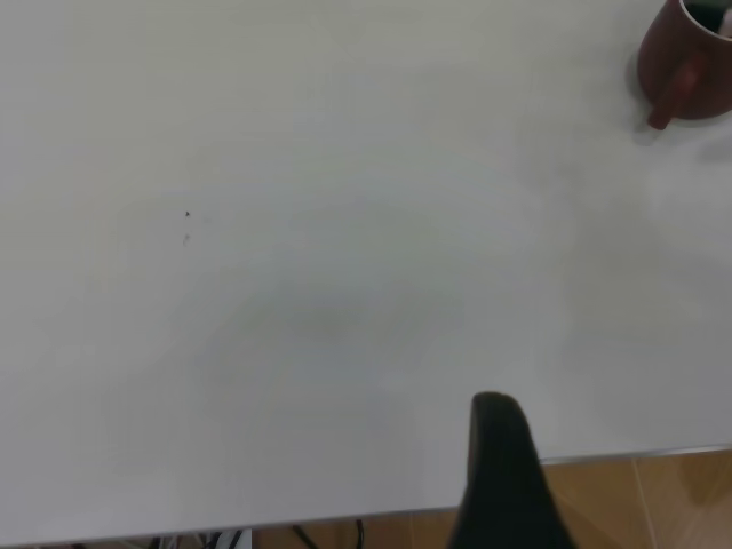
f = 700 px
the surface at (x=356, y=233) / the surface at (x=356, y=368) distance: 108 millimetres
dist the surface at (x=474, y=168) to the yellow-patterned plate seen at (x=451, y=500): Not in the image
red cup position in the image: (x=687, y=56)
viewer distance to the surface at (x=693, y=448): 468 millimetres
